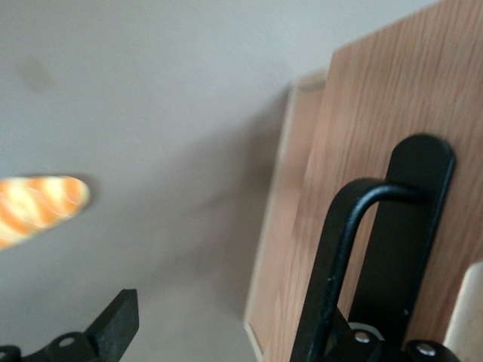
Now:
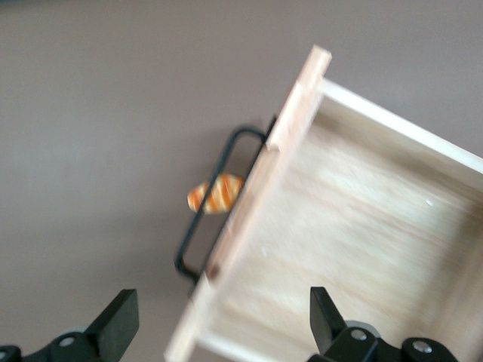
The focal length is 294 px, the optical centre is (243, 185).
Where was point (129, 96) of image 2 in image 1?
out of view
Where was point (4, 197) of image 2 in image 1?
out of view
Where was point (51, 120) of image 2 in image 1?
out of view
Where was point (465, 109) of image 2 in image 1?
out of view
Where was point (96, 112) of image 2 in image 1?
out of view
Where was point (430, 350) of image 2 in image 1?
on the gripper
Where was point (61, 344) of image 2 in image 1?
on the gripper
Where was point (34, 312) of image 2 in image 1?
out of view
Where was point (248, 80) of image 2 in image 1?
out of view
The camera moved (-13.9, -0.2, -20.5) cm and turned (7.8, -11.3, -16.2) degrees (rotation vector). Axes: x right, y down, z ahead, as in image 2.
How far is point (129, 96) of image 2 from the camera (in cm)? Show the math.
Match in image 1: out of view, so can't triangulate
Depth by eye ≈ 53.3 cm
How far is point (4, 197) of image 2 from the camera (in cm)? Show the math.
Match in image 1: out of view, so can't triangulate
Depth by eye ≈ 54.3 cm
